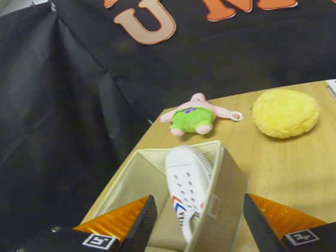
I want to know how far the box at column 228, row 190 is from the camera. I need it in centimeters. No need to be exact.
27 cm
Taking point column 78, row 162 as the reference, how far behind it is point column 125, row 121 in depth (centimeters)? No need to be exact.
19 cm
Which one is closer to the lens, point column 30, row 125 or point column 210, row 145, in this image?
Point column 210, row 145
